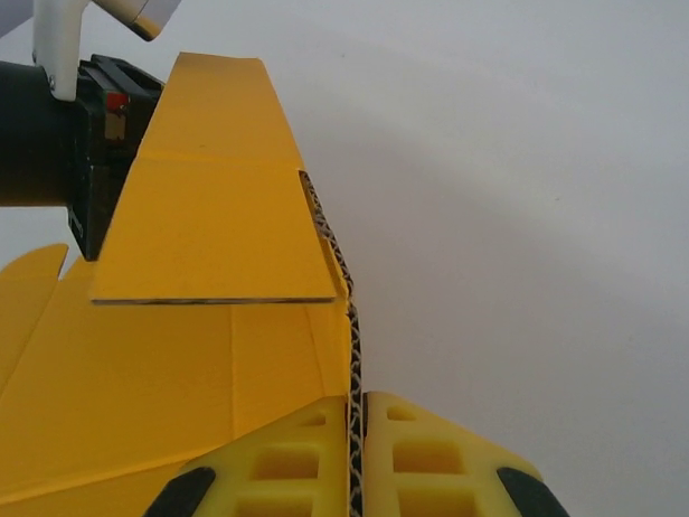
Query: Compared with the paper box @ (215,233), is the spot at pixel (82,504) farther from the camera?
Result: Yes
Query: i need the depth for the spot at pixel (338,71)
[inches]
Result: 14.7 in
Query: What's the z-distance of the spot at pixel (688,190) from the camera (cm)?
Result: 26.3 cm
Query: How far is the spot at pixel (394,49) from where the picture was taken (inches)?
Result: 14.7 in
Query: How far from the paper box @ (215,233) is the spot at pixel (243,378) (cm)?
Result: 15.8 cm
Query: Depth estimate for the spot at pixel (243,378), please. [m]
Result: 0.235 m
